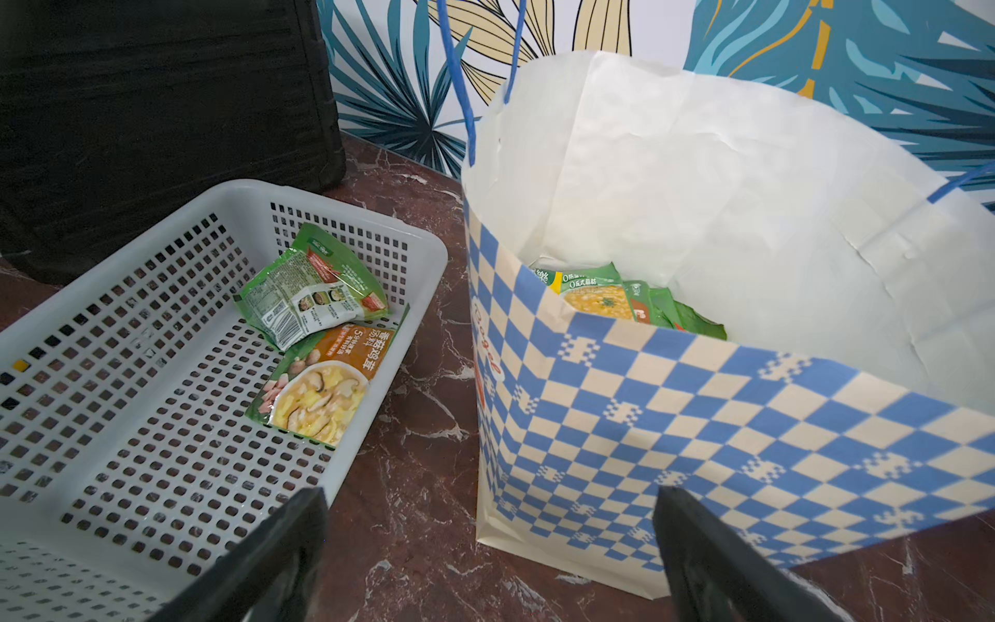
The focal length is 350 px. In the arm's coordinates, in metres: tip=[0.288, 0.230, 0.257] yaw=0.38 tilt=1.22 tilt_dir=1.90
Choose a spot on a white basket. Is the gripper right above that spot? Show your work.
White basket: at (134, 376)
Spot straight below the gripper: (451, 603)
Error right in the picture ≈ -0.297 m
Error up in the picture ≈ 0.141 m
Picture right, in the arm's axes = (cos(yaw), sin(yaw)) = (cos(0.38), sin(0.38)) = (0.929, 0.371)
Picture up, in the arm's axes = (-sin(yaw), cos(yaw)) = (-0.371, 0.929)
Move = error right × picture right + error up × picture up = -0.297 × (0.929, 0.371) + 0.141 × (-0.371, 0.929) = (-0.328, 0.021) m
Goal = tip + move = (0.288, 0.230) + (-0.328, 0.021) = (-0.040, 0.251) m
Distance to move = √((-0.328)² + 0.021²) = 0.329 m
Lined up (within 0.02 m)? 0.329 ≥ 0.02, so no
